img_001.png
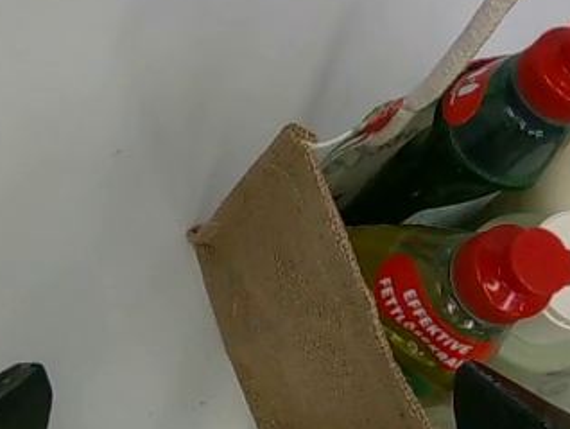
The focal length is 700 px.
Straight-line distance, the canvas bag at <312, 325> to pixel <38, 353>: 5.9 in.
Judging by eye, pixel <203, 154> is 15.8 in from the camera.
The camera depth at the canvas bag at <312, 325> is 11.3 in.
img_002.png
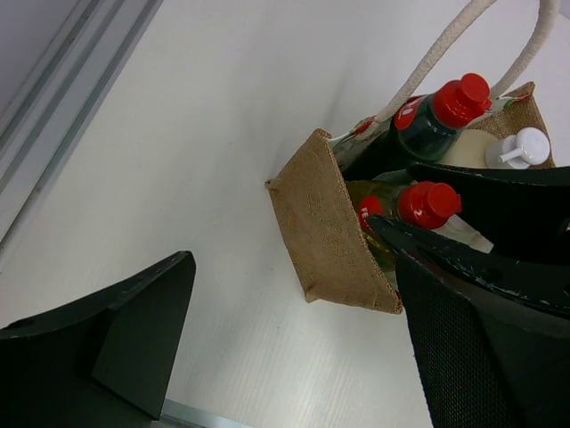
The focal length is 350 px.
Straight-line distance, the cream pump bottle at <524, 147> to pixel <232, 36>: 12.7 in.
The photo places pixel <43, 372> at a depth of 2.5 in.
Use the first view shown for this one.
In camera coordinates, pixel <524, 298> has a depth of 8.3 in.
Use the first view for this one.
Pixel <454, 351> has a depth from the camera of 9.2 in.
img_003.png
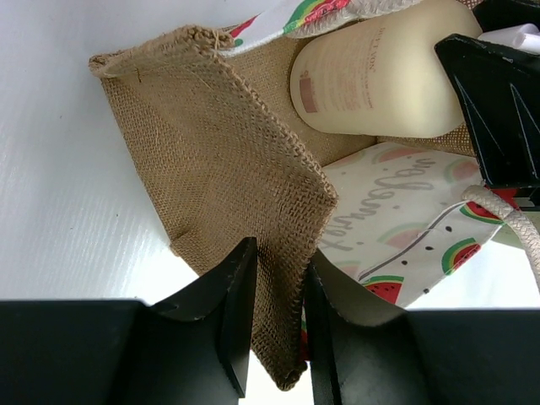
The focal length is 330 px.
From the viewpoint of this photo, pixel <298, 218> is 4.5 in away.
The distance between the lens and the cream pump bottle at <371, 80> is 7.5 in.
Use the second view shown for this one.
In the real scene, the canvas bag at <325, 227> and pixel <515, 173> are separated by 5.5 in, point to point.
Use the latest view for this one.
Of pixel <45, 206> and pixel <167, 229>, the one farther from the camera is pixel <167, 229>.
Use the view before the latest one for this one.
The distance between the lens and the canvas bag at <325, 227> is 11.3 in.
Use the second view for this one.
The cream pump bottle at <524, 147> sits 10.4 in from the camera.
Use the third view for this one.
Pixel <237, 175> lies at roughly 5.8 in from the camera.
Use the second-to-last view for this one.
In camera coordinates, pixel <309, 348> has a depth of 14.4 in.
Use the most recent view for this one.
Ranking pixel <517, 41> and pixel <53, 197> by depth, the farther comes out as pixel <53, 197>.
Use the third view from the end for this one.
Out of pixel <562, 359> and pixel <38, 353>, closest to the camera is pixel <562, 359>.
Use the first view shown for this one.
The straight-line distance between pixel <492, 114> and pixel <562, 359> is 4.2 in.
